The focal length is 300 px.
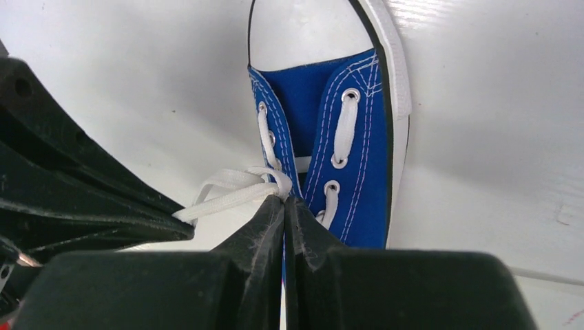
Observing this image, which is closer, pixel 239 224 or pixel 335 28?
pixel 335 28

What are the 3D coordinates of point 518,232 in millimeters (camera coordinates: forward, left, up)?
(177, -138, -41)

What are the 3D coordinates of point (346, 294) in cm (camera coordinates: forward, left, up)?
(3.4, -0.7, -1.5)

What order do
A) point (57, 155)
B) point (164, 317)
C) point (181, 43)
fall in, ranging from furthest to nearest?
point (181, 43), point (57, 155), point (164, 317)

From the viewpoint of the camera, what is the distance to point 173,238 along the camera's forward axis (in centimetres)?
17.7

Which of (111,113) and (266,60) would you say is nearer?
(266,60)

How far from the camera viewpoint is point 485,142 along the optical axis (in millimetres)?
167

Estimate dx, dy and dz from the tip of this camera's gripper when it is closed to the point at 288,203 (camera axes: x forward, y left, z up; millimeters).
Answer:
(-15, -2, 0)

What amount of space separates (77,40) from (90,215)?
0.721 ft

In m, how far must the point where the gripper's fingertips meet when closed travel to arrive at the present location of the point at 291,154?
0.026

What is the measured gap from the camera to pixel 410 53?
0.166 m

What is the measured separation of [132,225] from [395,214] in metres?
0.165

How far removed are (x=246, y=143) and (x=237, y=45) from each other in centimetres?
7.2

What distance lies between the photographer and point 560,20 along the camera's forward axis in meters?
0.136

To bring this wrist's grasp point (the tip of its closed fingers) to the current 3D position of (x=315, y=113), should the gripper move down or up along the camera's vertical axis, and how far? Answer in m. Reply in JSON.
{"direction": "up", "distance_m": 0.046}

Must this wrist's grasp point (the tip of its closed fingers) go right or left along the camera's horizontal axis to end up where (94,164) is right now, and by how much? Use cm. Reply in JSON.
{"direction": "left", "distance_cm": 9.1}

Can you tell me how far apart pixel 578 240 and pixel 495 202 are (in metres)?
0.045

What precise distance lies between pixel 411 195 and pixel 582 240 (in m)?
0.092

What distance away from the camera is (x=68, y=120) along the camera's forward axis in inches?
5.32

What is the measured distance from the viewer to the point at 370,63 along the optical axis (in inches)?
6.02

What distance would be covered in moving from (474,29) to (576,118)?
0.219ft

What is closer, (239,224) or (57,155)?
(57,155)

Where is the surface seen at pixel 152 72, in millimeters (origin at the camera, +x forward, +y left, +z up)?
(248, 115, 77)

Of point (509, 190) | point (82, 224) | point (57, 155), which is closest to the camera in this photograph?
point (57, 155)

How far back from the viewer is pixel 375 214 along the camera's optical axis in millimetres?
175

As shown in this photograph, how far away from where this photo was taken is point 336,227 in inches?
6.76

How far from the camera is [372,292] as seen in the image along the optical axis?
3.2cm
